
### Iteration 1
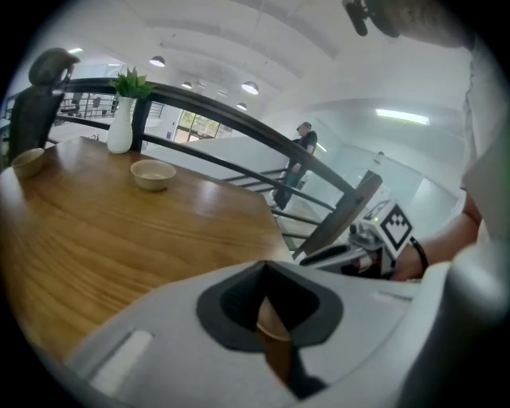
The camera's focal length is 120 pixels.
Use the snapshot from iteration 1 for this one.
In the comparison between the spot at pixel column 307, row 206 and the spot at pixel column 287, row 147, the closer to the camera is the spot at pixel column 287, row 147.

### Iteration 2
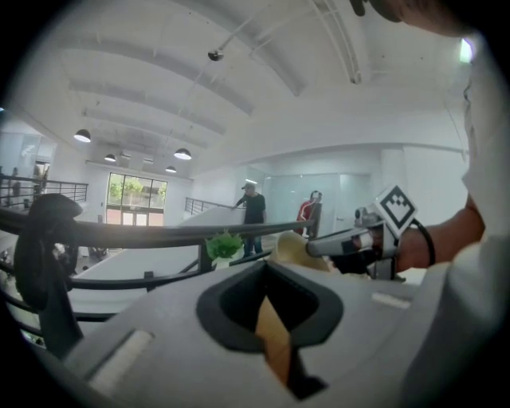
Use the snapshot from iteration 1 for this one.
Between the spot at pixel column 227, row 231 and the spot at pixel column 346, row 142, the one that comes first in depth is the spot at pixel column 227, row 231.
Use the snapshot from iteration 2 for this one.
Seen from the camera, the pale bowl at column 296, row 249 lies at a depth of 216 millimetres.
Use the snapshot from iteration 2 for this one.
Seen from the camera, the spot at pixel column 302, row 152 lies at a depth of 2093 millimetres.
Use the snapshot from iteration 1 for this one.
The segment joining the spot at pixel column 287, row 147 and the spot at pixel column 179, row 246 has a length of 592 millimetres.
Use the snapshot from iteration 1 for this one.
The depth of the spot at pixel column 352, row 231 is 195 millimetres.
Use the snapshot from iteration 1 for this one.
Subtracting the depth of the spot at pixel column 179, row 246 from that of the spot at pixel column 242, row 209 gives 199 millimetres.
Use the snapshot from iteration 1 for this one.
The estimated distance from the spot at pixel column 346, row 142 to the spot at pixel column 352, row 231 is 4430 millimetres.
